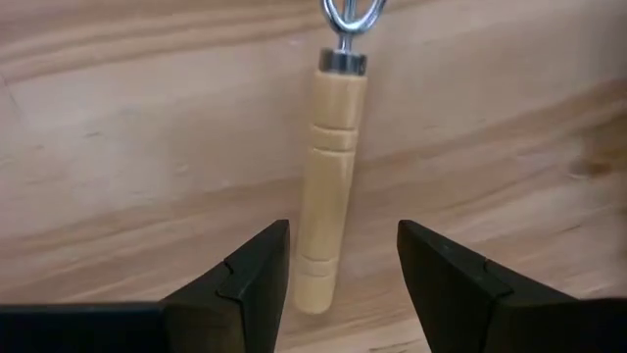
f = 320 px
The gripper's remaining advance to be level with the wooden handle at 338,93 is 1 centimetre.
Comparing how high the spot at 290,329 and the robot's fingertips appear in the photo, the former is lower.
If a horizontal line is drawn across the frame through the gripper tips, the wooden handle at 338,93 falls above it.
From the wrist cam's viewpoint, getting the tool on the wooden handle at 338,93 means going up.
